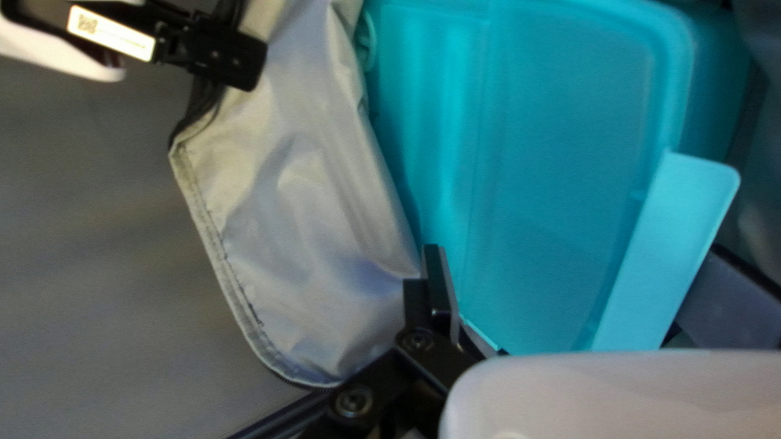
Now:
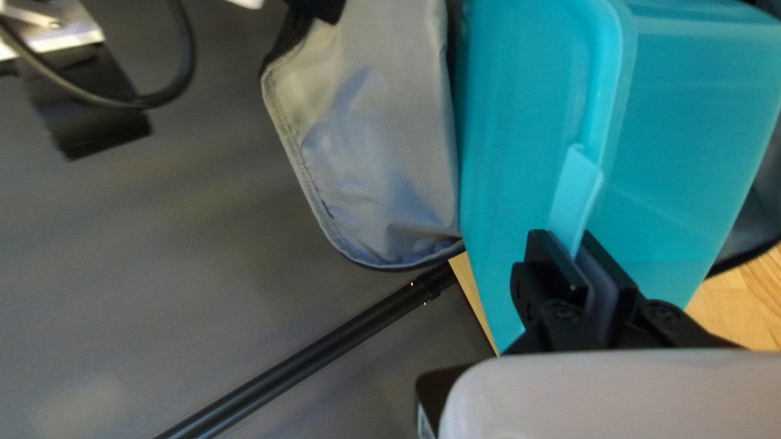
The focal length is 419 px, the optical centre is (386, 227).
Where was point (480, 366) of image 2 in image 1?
on the gripper
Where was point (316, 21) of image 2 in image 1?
[230, 89]
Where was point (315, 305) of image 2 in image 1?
hidden
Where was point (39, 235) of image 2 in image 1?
out of view
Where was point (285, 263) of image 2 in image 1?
hidden
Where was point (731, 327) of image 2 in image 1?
out of view
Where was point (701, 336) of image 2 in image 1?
on the gripper
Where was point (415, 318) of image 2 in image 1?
hidden
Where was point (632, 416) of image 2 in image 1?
on the gripper
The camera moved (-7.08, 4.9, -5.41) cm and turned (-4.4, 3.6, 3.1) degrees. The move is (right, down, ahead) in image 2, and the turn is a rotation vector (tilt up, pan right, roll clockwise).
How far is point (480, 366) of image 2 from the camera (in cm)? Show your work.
Match in image 1: it moves with the camera, so can't triangulate
Estimated depth: about 7.7 cm
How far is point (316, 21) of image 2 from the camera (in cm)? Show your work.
Match in image 1: (230, 89)
Lens distortion: small
Corrected for the turn = (230, 89) rotated by (4.4, -3.6, -3.1) degrees = (186, 58)
Shift in x = 186 - 316 = -130 px
Pixels from centre = 186 - 386 = -200 px
Depth = (focal length * move right - pixels from centre * move ahead) / shift = (419 * (-7.08) - (-200) * (-5.41)) / (-130) = (-2966.52 - 1082) / (-130) = -4048.52 / (-130) = 31.1 cm
